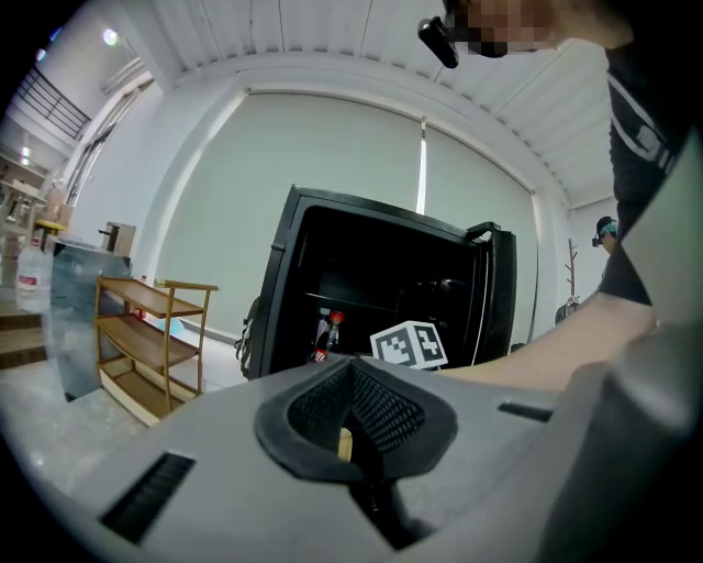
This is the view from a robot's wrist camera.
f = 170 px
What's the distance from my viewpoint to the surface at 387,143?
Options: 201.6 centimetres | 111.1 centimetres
111.1 centimetres
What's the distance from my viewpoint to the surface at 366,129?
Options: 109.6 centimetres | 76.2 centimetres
109.6 centimetres
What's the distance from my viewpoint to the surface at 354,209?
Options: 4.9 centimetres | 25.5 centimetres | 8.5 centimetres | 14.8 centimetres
25.5 centimetres
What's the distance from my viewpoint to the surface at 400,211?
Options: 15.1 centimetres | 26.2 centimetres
26.2 centimetres
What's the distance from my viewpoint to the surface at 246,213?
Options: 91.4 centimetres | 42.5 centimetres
91.4 centimetres
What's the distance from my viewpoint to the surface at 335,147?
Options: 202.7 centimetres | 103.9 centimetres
103.9 centimetres
